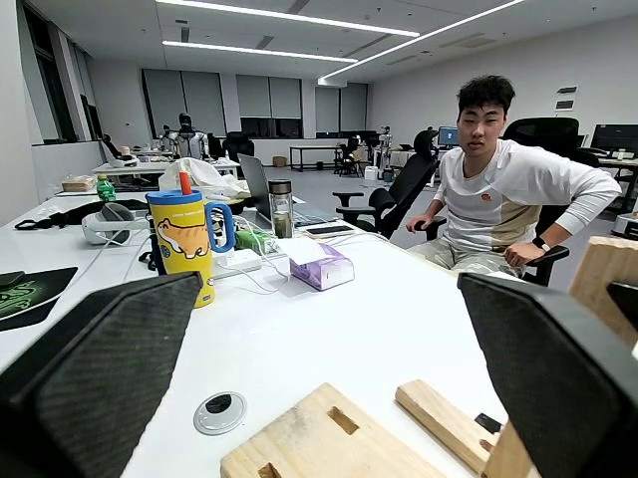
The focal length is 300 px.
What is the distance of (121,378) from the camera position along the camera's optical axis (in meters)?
0.060

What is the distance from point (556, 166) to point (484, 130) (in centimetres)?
26.6

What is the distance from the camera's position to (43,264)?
658 mm

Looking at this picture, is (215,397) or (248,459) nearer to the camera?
(248,459)

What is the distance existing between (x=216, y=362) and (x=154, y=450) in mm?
116

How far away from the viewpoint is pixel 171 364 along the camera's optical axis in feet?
0.258

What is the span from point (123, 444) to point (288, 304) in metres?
0.457

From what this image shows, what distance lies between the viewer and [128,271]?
0.632 m

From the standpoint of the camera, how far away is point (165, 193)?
1.599ft

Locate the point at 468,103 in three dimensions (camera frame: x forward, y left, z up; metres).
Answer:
(1.076, -0.505, 0.562)

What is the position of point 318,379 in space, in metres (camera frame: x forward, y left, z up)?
(0.361, 0.009, -0.142)

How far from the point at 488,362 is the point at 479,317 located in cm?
1.2

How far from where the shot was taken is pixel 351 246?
75.5cm

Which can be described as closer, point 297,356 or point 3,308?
point 297,356

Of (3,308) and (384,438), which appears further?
(3,308)

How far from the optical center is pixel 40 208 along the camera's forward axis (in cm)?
106.4

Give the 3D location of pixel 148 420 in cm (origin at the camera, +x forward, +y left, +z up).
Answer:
(6.8, 4.0, -3.6)

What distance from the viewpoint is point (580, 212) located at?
0.986 m

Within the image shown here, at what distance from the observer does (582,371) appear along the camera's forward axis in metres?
0.049

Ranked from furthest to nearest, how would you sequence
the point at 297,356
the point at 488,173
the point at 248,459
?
1. the point at 488,173
2. the point at 297,356
3. the point at 248,459

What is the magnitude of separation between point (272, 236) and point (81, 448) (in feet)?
2.346

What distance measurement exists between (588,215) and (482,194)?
1.109ft

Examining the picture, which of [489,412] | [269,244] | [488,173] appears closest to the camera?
[489,412]
